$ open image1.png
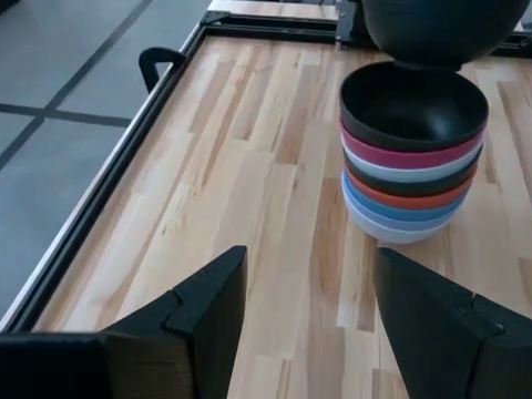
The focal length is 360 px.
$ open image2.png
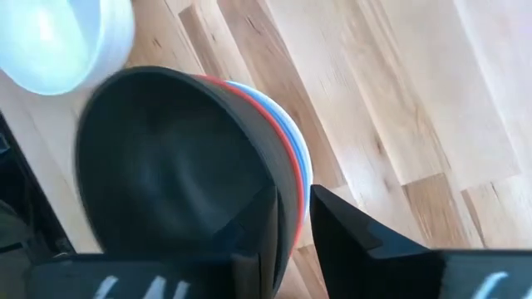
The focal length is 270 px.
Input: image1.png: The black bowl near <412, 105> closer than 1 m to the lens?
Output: yes
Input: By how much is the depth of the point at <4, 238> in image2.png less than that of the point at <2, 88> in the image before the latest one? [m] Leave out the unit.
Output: 1.99
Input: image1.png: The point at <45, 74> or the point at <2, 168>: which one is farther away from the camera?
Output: point at <45, 74>
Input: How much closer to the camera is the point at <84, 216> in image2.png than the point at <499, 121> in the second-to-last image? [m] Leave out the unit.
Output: 0.24
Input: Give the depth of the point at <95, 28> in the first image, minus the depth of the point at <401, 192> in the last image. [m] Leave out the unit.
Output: 2.54
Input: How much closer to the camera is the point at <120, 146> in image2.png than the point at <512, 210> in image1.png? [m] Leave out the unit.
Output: 0.31
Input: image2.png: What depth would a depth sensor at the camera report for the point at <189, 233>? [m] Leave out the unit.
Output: 0.22
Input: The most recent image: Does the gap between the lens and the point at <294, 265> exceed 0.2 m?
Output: yes
